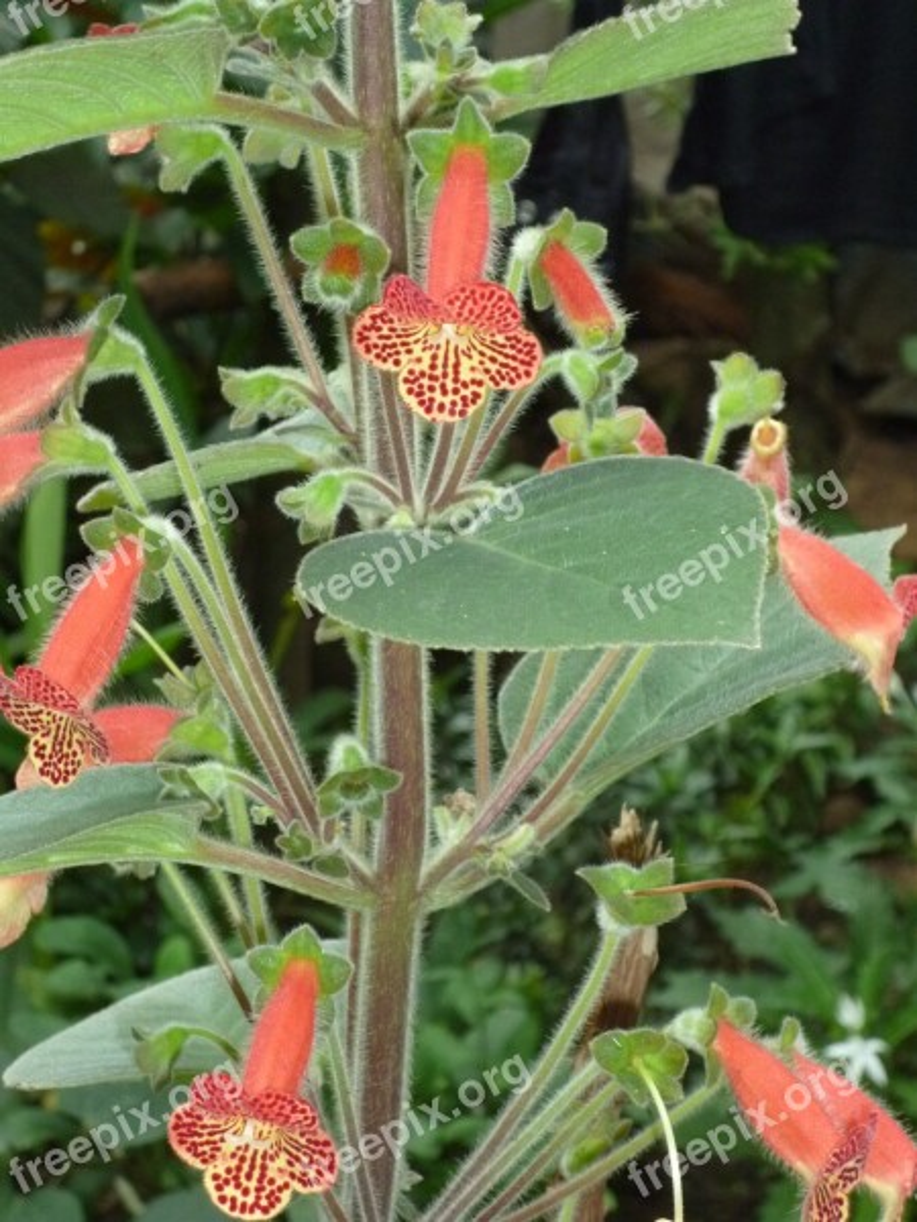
Say the depth of the large green leaf at (x=561, y=563). Use a full sentence.
From where the picture was taken, the large green leaf at (x=561, y=563) is about 14.9 inches away.
What's the grasp width for the green plant stem at (x=394, y=911)? Use a full sentence.
The green plant stem at (x=394, y=911) is roughly 0.3 inches across.
how wide would u say the red flower bud at (x=844, y=601) is
Use a full sentence.
Edge to edge, the red flower bud at (x=844, y=601) spans 0.4 inches.
If I'm looking through this camera, how far away is the red flower bud at (x=844, y=601)? Use a full sentence.
As far as I can tell, the red flower bud at (x=844, y=601) is 16.6 inches from the camera.
Distance of the green plant stem at (x=394, y=911) from the lens? Use a full sentence.
The depth of the green plant stem at (x=394, y=911) is 17.7 inches.
